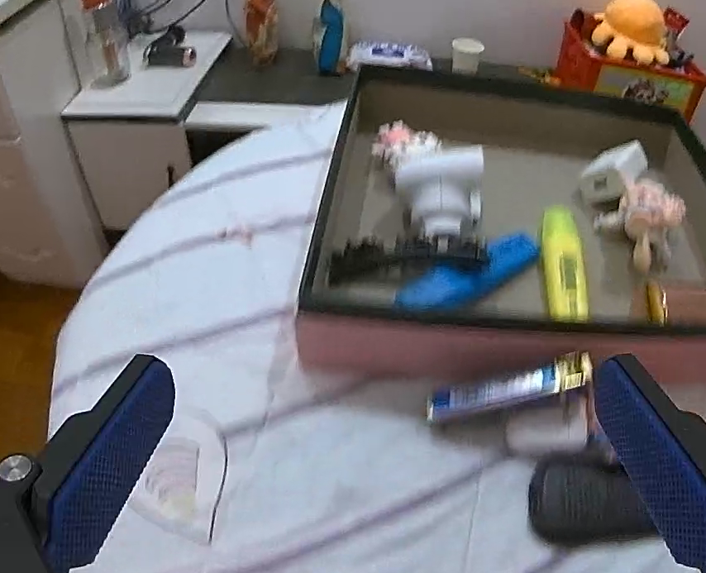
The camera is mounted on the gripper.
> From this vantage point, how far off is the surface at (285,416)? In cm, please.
24.6 cm
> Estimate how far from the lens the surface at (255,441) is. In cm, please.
23.7 cm
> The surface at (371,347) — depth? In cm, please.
24.4 cm
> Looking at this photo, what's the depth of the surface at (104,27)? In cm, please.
88.2 cm
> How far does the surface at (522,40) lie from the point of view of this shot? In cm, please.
109.8 cm
